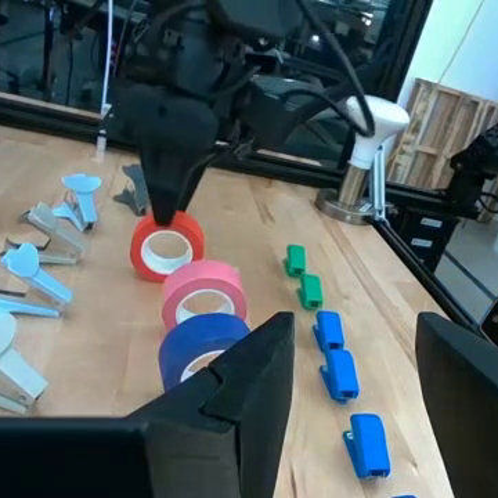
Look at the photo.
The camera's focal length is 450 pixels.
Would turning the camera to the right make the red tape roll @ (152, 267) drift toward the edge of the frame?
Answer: Yes
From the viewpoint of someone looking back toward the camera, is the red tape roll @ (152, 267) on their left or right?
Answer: Right
